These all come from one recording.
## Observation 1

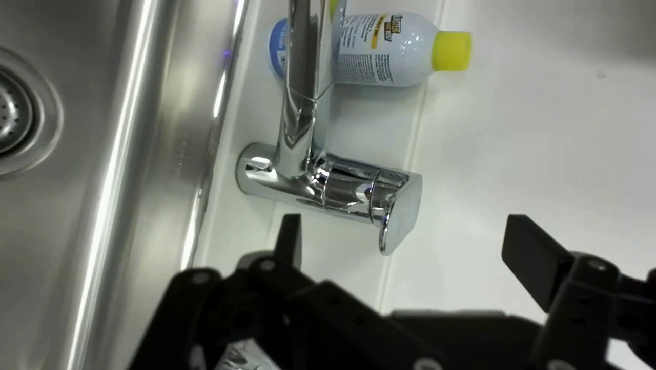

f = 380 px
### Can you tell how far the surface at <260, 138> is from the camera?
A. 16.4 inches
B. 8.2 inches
A.

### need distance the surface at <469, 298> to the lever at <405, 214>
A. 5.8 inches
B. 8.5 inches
A.

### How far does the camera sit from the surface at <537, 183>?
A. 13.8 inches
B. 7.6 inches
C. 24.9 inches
A.

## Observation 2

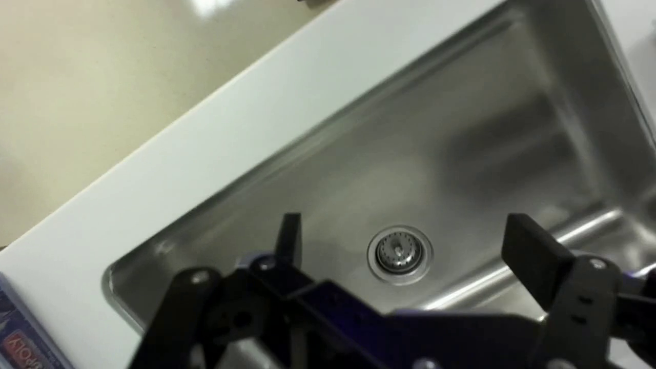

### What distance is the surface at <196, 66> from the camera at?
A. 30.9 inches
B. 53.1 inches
B.

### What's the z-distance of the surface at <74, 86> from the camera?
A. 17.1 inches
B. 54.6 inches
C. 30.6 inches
B.

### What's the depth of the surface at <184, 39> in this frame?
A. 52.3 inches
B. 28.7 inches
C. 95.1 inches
A.

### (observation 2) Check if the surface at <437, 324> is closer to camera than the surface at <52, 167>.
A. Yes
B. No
A.

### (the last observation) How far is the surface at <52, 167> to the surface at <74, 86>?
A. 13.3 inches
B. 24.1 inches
A.

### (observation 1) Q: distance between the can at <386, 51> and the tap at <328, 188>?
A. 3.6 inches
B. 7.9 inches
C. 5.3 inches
C.

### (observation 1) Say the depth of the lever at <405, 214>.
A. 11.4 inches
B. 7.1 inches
A.

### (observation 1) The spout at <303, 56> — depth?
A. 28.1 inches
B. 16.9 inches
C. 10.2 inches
C.

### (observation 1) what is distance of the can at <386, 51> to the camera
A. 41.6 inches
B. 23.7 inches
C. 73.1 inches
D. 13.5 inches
D.

